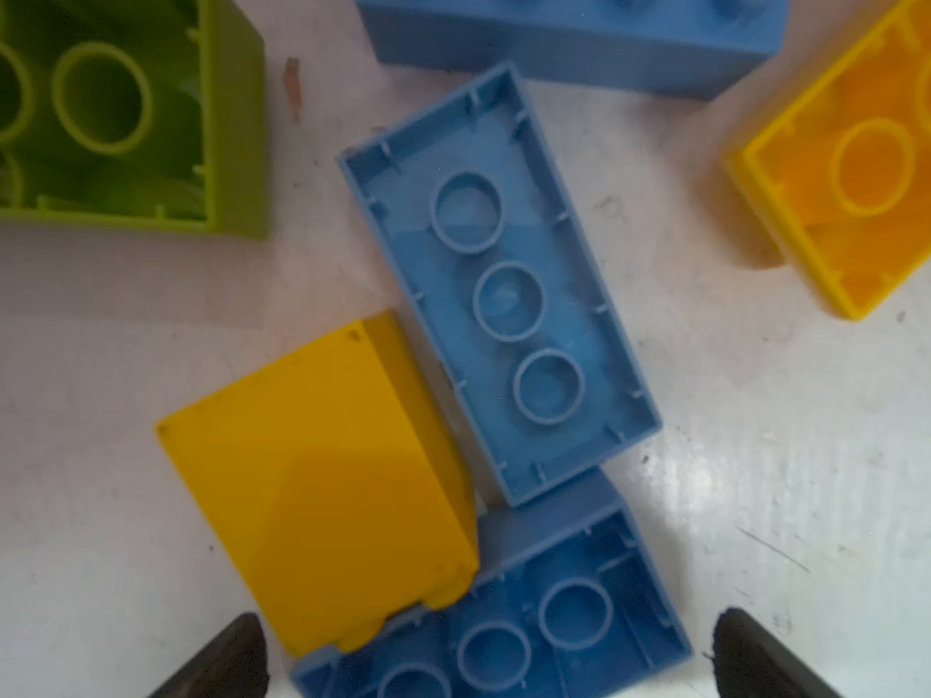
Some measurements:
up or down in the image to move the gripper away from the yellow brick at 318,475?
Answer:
Down.
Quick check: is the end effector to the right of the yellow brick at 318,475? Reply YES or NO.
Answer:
YES.
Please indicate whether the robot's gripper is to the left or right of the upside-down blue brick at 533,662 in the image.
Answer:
Left.
